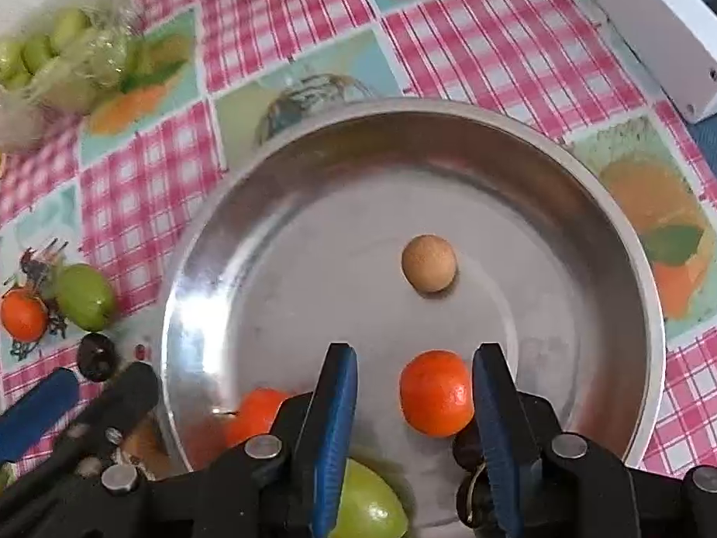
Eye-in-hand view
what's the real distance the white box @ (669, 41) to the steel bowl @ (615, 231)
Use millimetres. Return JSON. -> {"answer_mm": 124}
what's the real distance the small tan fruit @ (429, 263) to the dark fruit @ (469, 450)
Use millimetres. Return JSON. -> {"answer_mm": 84}
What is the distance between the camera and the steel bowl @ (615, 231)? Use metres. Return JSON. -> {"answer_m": 0.192}
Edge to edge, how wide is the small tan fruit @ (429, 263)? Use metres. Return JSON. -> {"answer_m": 0.028}
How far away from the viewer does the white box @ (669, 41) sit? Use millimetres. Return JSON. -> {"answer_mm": 221}
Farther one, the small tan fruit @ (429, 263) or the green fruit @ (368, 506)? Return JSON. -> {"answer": "small tan fruit"}
